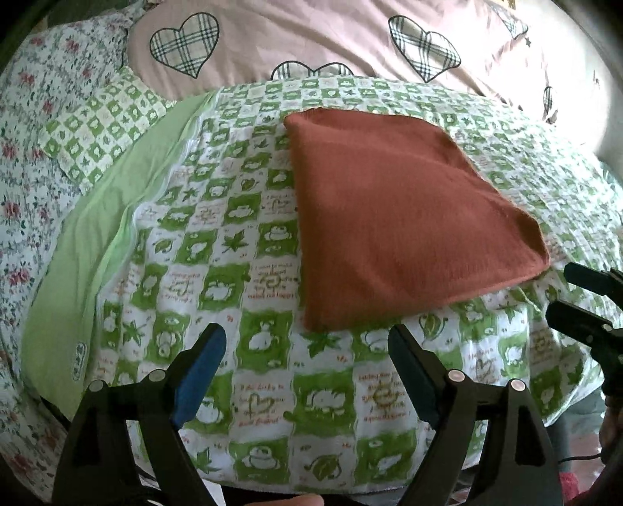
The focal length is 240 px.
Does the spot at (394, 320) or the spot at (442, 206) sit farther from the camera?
That would be the spot at (442, 206).

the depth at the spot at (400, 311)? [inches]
The spot at (400, 311) sits about 6.0 inches away.

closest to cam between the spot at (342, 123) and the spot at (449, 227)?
The spot at (449, 227), it seems.

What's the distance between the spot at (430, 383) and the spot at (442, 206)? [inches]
That's roughly 6.6 inches.

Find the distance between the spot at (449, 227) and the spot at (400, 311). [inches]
Best guess: 3.3 inches.

